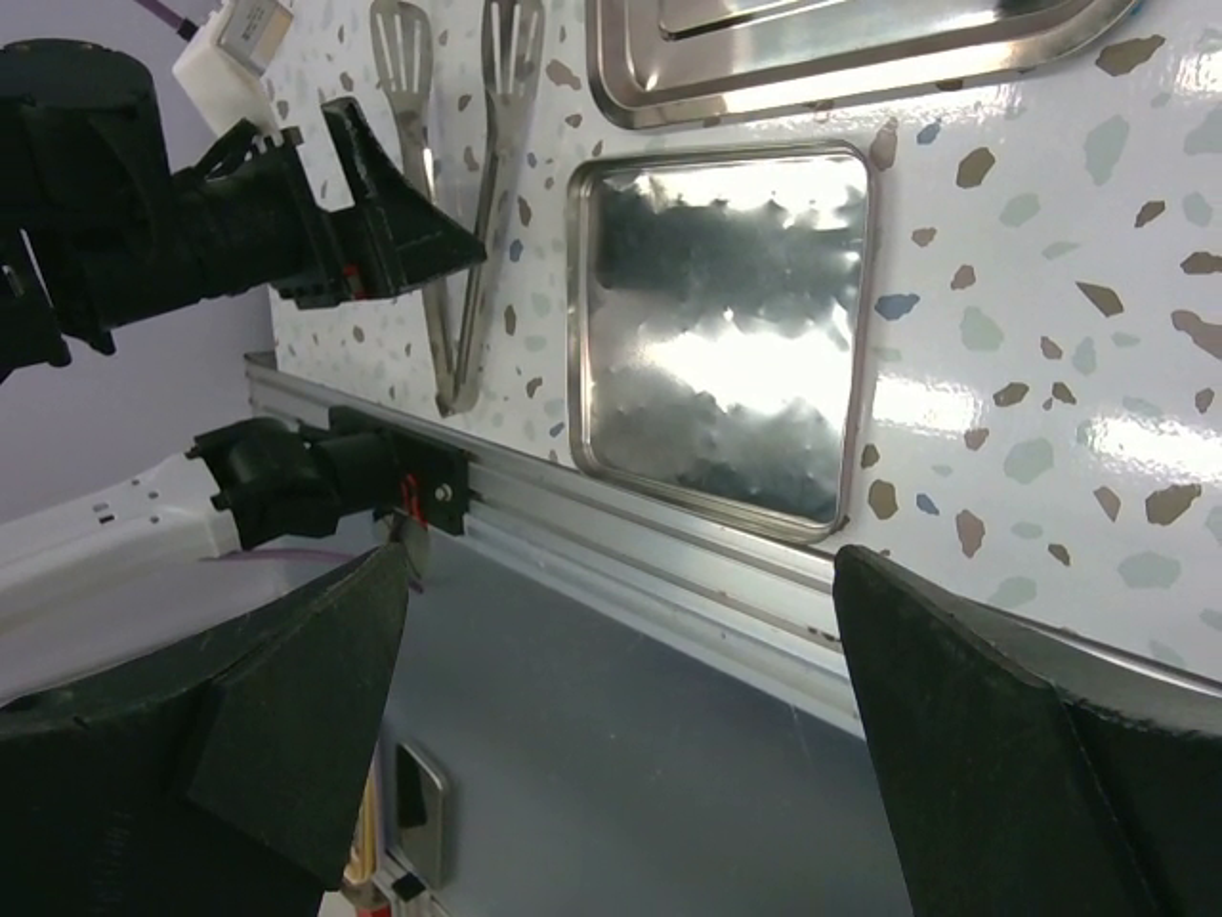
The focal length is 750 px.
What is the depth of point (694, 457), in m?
0.421
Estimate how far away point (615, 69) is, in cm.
39.6
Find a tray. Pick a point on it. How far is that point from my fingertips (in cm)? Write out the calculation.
Where the fingertips would meet: pixel (619, 560), depth ≈ 14.9 cm
Tray: pixel (718, 262), depth ≈ 38.2 cm
Forward = object depth - fingertip depth = 38.2 - 14.9 = 23.3 cm
Right of the fingertips ≈ 4.9 cm
Down from the fingertips ≈ -12.4 cm
Distance = √(forward² + right² + down²) = √(23.3² + 4.9² + (-12.4)²) = 26.8 cm
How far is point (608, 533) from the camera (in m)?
0.481
